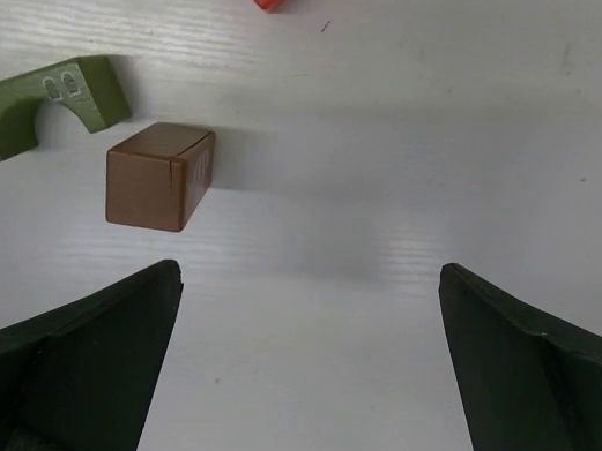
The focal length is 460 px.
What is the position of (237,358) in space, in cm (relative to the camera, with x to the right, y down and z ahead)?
(-3.7, 7.9, 27.4)

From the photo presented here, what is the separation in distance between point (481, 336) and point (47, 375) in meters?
0.092

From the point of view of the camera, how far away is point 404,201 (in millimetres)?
237

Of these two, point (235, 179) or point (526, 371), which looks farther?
point (235, 179)

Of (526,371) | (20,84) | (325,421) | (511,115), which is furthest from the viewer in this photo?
(325,421)

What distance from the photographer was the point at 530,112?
21.8cm

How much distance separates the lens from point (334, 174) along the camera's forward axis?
0.231 metres

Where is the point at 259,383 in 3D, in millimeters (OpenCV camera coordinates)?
(-25, 97, 282)

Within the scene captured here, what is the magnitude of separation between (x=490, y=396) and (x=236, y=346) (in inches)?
7.49

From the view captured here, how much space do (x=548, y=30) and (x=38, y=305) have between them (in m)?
0.301

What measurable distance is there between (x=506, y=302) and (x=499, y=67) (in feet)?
0.493

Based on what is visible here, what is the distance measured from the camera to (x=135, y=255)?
24.8cm

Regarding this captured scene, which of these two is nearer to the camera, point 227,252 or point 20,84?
point 20,84

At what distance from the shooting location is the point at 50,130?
0.223 meters

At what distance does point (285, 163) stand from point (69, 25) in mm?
115

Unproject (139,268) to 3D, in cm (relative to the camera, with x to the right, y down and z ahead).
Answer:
(-8.7, 2.3, 25.1)

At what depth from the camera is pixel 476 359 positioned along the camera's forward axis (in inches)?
4.37

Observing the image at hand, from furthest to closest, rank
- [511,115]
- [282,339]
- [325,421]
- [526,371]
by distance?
1. [325,421]
2. [282,339]
3. [511,115]
4. [526,371]

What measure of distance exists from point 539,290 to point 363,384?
0.394ft

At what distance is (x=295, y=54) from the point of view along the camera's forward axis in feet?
0.685

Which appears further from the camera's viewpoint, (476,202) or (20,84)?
(476,202)

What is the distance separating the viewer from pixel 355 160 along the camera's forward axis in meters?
0.228

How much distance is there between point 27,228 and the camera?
0.242 metres
